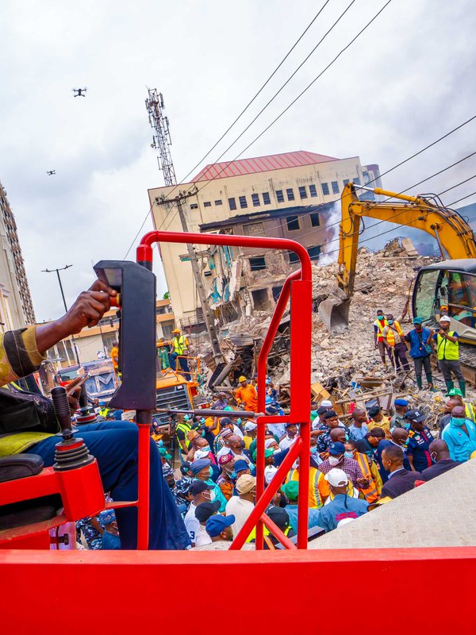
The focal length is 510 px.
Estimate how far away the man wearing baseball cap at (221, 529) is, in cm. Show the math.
Edges: (206, 521), (234, 521)
Real size ≈ 28.5 cm
Size in pixels = 234 − 206 = 28 px
Distance from the camera = focal length × real size / size in pixels = 510 × 28.5 / 28 = 519.1 cm
